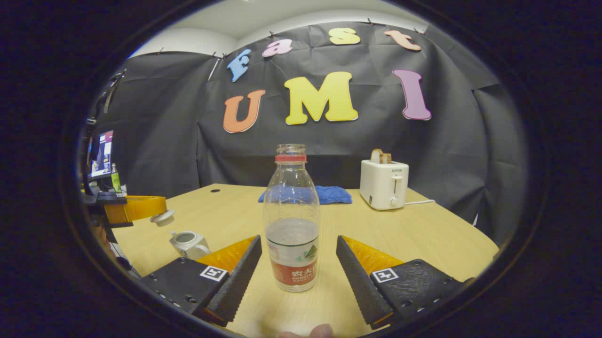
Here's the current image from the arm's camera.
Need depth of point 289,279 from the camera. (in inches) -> Approx. 5.5 inches
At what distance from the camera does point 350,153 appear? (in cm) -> Approx. 66.6 centimeters
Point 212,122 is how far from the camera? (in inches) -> Approx. 37.4 inches
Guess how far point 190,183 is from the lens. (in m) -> Approx. 0.952 meters
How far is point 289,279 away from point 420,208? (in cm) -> Approx. 50.5 centimeters
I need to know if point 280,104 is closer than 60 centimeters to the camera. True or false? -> False
